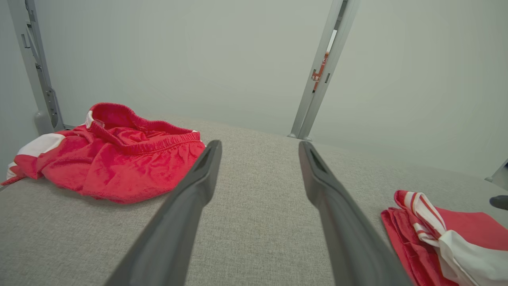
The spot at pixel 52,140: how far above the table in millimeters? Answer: 26
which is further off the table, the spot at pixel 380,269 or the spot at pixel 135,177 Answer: spot at pixel 380,269
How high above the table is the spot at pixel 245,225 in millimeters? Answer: 0
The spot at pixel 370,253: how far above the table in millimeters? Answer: 158
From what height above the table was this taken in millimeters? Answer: 207
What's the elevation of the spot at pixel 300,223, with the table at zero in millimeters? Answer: 0
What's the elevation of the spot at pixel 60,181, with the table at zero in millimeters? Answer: 23
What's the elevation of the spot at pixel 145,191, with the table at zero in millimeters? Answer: 22
